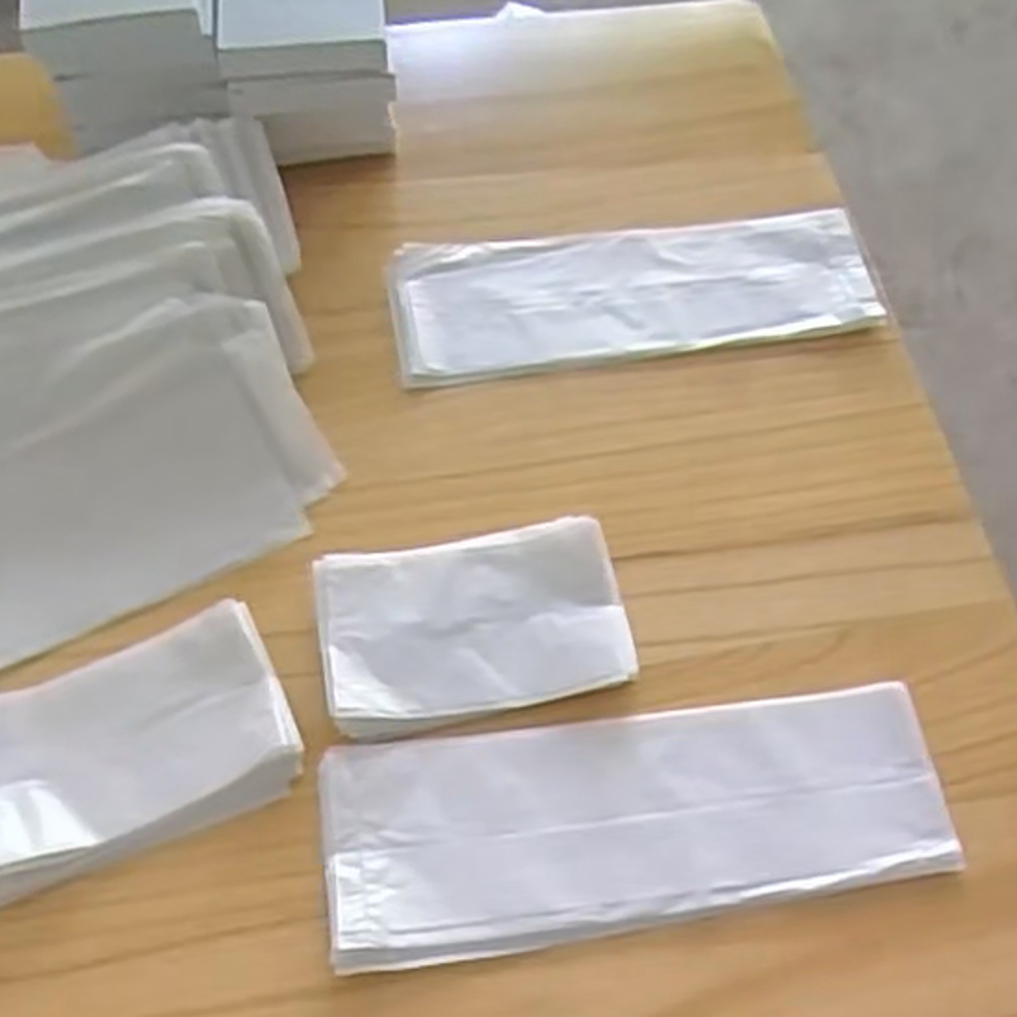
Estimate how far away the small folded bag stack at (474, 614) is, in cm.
51.5
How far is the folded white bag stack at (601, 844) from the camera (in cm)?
47.6
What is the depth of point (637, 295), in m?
0.625
